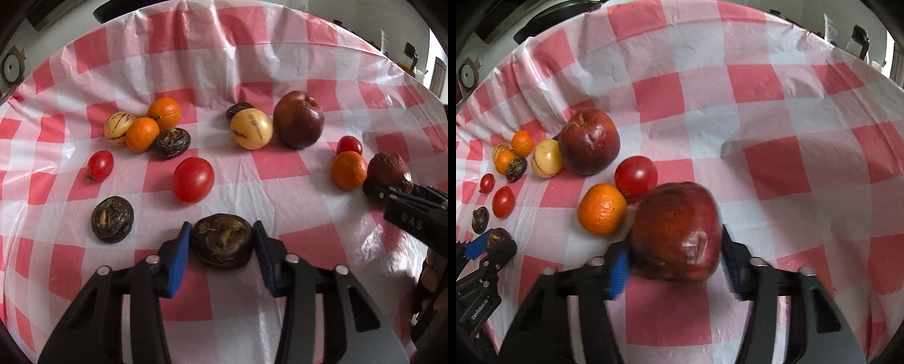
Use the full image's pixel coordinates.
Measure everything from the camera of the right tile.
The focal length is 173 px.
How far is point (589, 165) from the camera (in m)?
0.147
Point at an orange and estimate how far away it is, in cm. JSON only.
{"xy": [602, 208], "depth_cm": 10.7}
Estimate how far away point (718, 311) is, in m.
0.091
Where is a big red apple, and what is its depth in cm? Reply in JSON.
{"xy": [677, 230], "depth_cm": 8.1}
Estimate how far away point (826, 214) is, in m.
0.111
